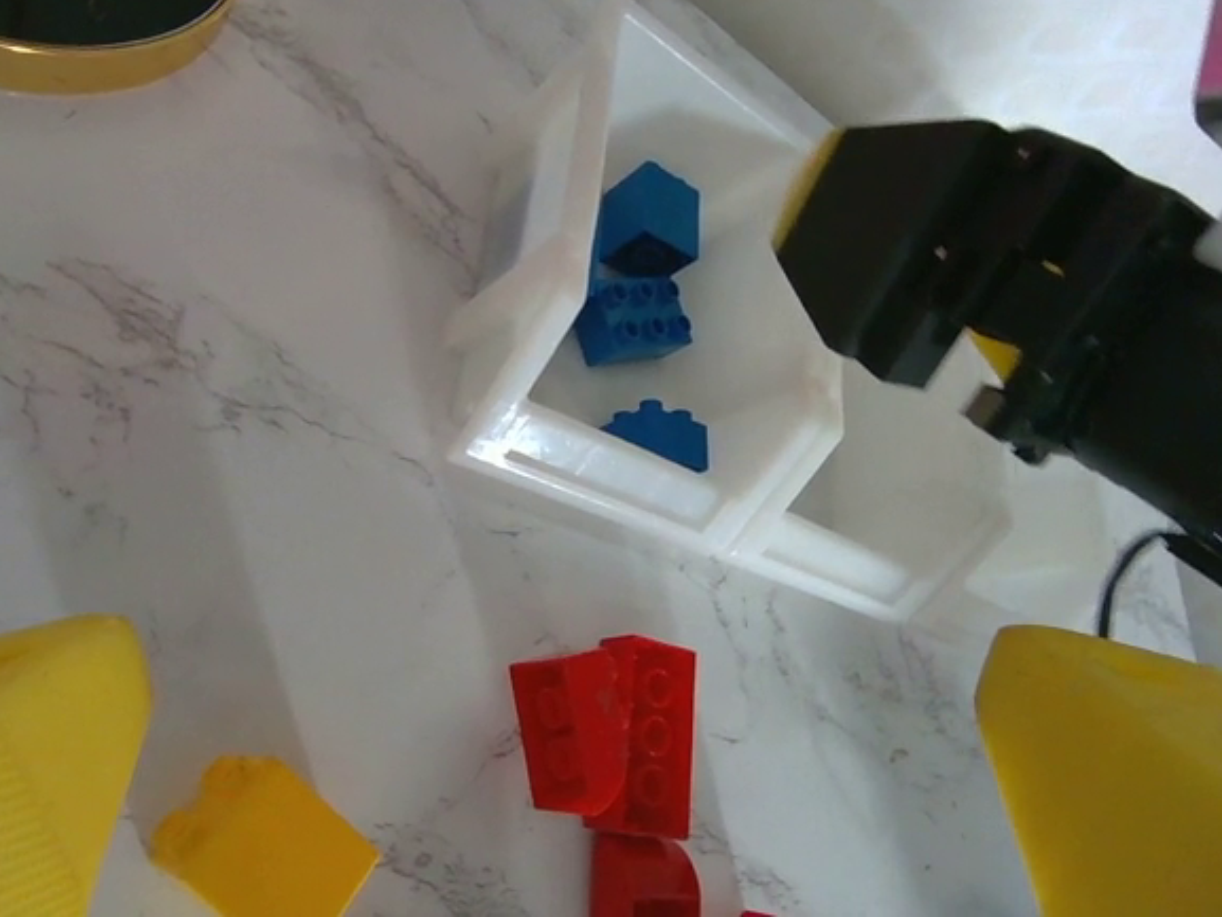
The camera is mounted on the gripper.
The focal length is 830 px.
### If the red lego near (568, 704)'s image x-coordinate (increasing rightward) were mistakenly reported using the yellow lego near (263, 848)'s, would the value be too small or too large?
too small

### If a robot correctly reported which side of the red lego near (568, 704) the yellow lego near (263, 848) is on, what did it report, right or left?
left

